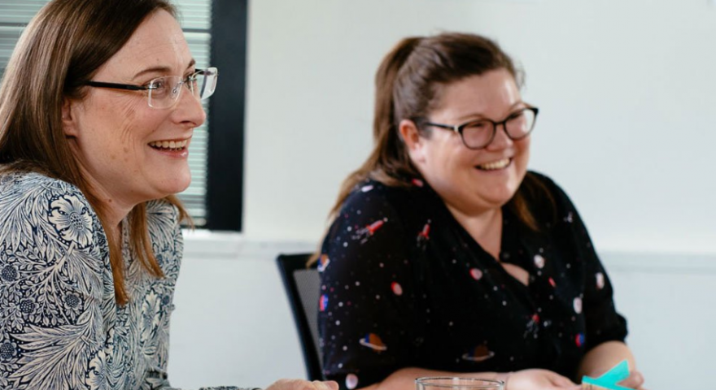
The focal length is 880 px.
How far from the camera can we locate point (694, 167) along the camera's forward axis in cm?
281

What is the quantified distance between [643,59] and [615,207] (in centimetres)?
48

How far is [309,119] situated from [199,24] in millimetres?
504

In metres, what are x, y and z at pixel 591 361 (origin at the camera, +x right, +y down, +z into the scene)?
(0.51, 0.37, 1.93)

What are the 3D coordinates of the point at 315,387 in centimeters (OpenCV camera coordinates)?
(-6, 26, 120)

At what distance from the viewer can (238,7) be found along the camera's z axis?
2.87 m

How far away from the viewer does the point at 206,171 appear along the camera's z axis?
2.93 metres

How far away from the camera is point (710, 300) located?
2.81 meters

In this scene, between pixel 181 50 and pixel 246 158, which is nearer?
pixel 181 50

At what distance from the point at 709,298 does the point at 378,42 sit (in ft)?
4.36

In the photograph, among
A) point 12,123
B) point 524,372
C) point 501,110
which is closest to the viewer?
point 12,123

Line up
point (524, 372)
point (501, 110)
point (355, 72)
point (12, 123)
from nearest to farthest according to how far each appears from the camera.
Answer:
point (12, 123) < point (524, 372) < point (501, 110) < point (355, 72)

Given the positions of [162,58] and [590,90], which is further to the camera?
[590,90]

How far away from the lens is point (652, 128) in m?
2.80

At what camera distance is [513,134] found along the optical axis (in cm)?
194

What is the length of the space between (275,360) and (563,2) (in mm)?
1458

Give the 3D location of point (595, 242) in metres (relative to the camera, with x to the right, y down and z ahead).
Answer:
(0.76, 0.15, 2.83)

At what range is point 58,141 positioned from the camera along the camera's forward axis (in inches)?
49.1

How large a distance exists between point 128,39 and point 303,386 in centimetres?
56

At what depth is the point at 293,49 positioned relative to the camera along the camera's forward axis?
2762mm

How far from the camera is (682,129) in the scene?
2.80 meters

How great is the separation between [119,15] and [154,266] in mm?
432

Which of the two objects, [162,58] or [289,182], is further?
[289,182]
